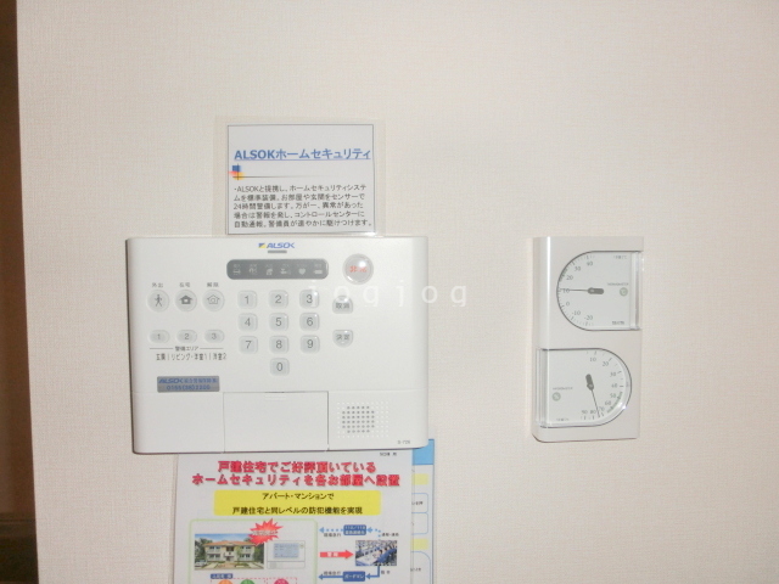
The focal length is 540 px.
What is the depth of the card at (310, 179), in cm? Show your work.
Edges: (227, 179), (375, 179)
True size ~ 12.9 cm
Size in the image = 375 - 227 = 148 px
Depth = focal length * true size / size in the image = 540 * 12.9 / 148 = 47.1 cm
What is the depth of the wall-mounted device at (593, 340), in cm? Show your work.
Edges: (588, 237), (586, 441)
True size ~ 17.9 cm
Size in the image = sqrt((588 - 586)**2 + (441 - 237)**2) = 204 px
Depth = focal length * true size / size in the image = 540 * 17.9 / 204 = 47.4 cm
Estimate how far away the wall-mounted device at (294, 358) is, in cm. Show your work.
Edges: (129, 345), (428, 345)
True size ~ 24.8 cm
Size in the image = 428 - 129 = 299 px
Depth = focal length * true size / size in the image = 540 * 24.8 / 299 = 44.8 cm
